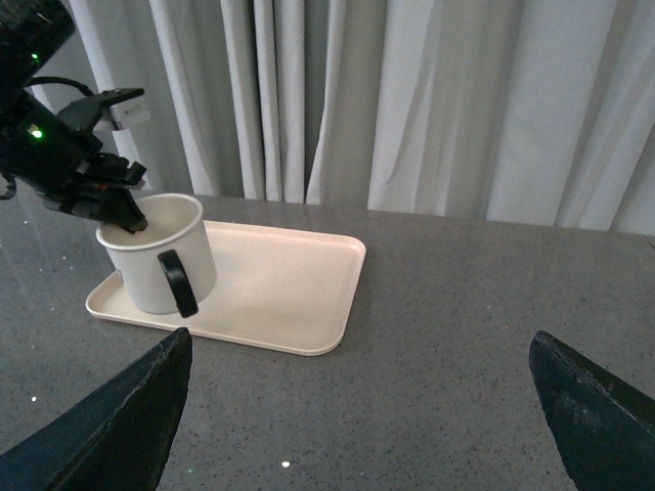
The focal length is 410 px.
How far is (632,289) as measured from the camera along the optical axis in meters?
0.505

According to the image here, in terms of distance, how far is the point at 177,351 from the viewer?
9.0 centimetres

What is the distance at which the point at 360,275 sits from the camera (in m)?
0.536

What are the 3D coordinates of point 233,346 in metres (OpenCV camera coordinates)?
(-0.099, 0.101, 0.428)

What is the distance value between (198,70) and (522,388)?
2.075 feet

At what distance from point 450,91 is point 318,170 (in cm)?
23.7

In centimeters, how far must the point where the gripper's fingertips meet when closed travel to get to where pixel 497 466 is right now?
28.8

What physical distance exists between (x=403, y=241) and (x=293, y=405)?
32.4 centimetres

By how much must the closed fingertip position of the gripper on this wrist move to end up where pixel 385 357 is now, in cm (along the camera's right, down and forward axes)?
(5.0, 8.6, 31.3)

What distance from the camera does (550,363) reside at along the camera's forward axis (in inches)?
3.60

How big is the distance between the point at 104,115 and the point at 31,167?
0.076 metres

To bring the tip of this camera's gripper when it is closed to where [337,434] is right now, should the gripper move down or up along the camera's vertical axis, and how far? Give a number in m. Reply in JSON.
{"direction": "down", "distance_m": 0.132}

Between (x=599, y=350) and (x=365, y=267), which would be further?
(x=365, y=267)

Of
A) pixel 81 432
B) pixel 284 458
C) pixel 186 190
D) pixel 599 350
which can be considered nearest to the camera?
pixel 81 432

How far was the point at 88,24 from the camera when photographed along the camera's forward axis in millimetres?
615

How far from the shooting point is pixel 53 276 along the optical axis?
538 millimetres

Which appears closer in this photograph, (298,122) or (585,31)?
(585,31)

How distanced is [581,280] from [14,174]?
61.5 cm

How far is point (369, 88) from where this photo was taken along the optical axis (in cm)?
59.7

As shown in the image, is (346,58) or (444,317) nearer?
(444,317)

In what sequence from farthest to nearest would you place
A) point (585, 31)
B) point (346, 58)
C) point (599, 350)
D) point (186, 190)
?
point (186, 190)
point (346, 58)
point (585, 31)
point (599, 350)

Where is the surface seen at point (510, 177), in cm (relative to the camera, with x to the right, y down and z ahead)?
(27.2, -10.9, 60.5)

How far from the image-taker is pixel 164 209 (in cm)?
43.1

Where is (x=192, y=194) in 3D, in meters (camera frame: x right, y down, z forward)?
(-0.258, -0.107, 0.778)

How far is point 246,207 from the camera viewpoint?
0.720m

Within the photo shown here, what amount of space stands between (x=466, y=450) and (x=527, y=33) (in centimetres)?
48.7

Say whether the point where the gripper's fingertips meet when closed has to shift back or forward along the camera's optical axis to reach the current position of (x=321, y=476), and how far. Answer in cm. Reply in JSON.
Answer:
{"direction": "forward", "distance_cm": 20.9}
